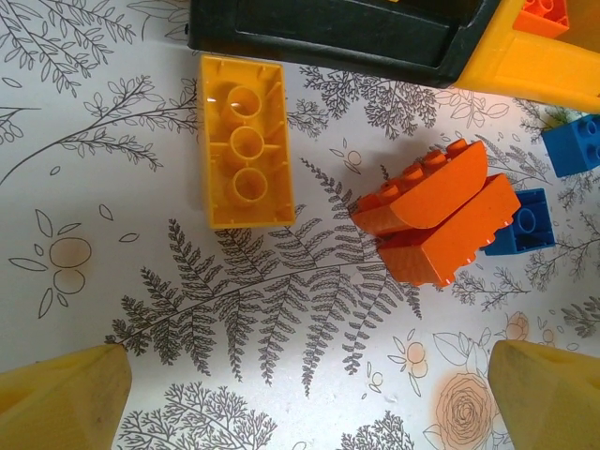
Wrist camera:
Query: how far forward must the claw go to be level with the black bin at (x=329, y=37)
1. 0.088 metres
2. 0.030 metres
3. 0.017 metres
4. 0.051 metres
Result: 1
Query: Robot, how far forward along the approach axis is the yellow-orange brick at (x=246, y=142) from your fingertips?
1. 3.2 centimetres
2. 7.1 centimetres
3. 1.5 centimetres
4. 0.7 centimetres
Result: 2
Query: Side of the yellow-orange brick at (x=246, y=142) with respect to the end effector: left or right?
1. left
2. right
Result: 1
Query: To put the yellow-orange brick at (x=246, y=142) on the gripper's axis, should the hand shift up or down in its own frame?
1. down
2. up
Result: 2
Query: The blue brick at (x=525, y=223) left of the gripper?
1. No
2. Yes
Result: 1
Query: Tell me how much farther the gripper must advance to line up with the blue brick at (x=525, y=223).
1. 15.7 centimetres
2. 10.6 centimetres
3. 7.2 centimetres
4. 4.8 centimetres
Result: 2
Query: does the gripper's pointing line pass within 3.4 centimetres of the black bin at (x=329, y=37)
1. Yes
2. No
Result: 2
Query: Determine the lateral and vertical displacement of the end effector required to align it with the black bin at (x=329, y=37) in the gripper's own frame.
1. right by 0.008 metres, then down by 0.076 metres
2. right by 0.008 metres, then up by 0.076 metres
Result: 2
